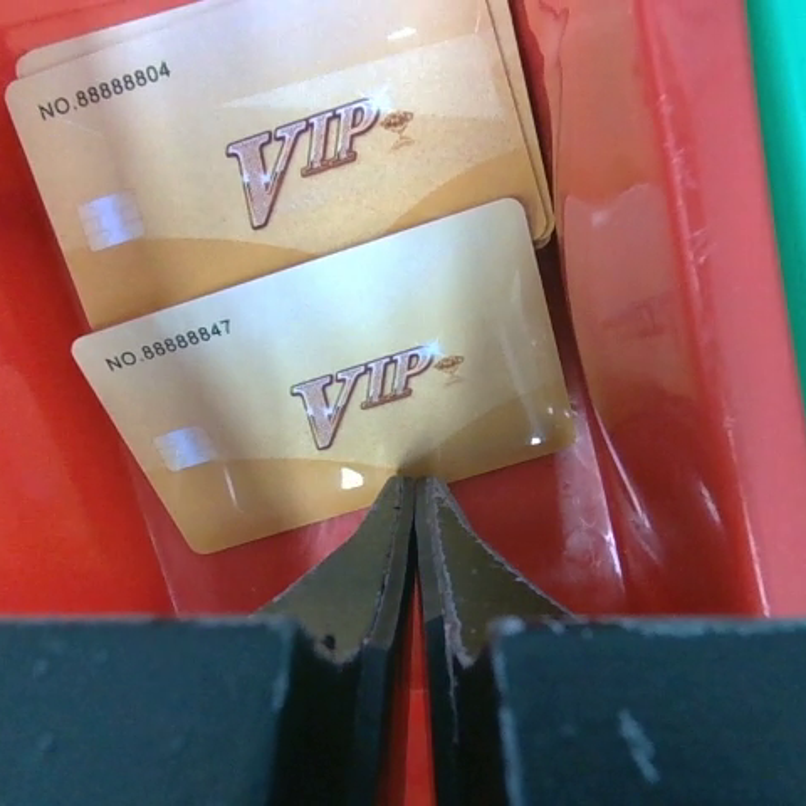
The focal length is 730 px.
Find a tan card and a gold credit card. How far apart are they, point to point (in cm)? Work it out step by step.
Tan card: pixel (115, 34), depth: about 12.3 cm
Gold credit card: pixel (358, 370), depth: about 13.5 cm
Offset in the image plane: about 7.0 cm
Depth offset = 13.5 - 12.3 = 1.2 cm
Straight-line distance = sqrt(offset in the image plane^2 + depth offset^2) = sqrt(7.0^2 + 1.2^2) = 7.1 cm
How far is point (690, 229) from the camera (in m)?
0.072
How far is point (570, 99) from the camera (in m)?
0.105
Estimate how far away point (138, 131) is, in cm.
12.7
